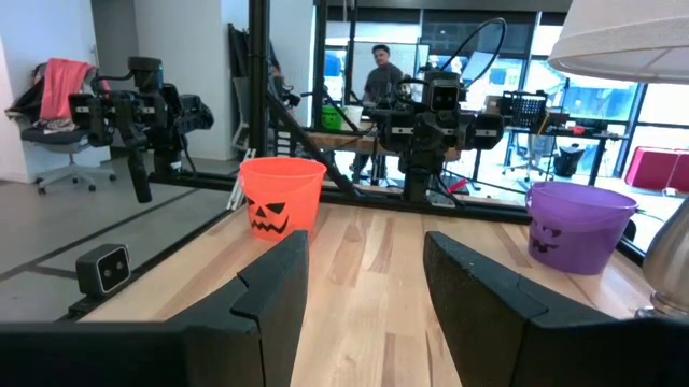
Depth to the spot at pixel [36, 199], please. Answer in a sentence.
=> The camera sees the spot at pixel [36, 199] at a depth of 3.10 m.
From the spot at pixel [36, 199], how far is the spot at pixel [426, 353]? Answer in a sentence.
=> The vector from the spot at pixel [36, 199] to the spot at pixel [426, 353] has a length of 3.94 m.
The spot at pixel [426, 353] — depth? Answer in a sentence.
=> The image puts the spot at pixel [426, 353] at a depth of 0.34 m.
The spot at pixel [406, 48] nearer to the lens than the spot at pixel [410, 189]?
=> no
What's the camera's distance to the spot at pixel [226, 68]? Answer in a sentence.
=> The range from the camera to the spot at pixel [226, 68] is 3.94 m.
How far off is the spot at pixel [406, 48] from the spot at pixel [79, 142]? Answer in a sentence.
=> The actual distance between the spot at pixel [79, 142] and the spot at pixel [406, 48] is close to 3.63 m.
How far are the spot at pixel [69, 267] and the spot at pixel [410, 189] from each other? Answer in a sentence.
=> The distance separating the spot at pixel [69, 267] and the spot at pixel [410, 189] is roughly 2.21 m.
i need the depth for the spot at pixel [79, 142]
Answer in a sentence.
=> From the viewpoint of this photo, the spot at pixel [79, 142] is 3.52 m away.
